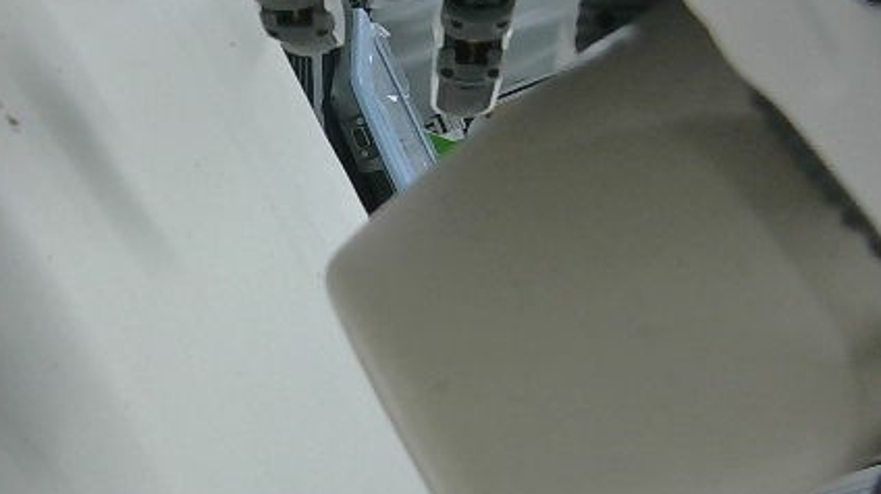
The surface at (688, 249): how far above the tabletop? 144mm
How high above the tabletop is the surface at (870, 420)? 156mm
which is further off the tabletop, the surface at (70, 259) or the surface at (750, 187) the surface at (750, 187)
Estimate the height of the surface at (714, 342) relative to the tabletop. 144mm
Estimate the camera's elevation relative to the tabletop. 136mm
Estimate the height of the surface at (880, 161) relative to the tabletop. 160mm
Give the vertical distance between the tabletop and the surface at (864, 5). 161mm
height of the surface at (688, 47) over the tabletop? 152mm
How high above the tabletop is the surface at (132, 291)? 0mm
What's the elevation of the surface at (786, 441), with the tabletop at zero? 147mm
